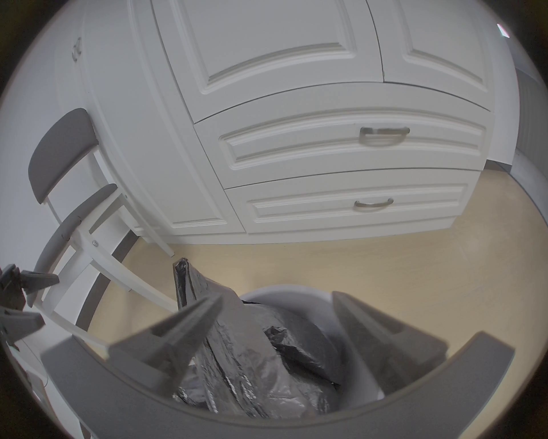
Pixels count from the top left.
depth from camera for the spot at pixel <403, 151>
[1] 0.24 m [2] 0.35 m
1

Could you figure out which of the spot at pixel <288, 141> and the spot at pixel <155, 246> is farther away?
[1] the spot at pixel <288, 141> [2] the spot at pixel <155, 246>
2

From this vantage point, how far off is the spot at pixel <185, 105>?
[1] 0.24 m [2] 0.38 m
1

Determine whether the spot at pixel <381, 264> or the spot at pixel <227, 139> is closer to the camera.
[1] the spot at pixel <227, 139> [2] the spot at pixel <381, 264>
1

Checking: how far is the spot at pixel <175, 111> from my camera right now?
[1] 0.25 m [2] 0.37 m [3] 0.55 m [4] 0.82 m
1

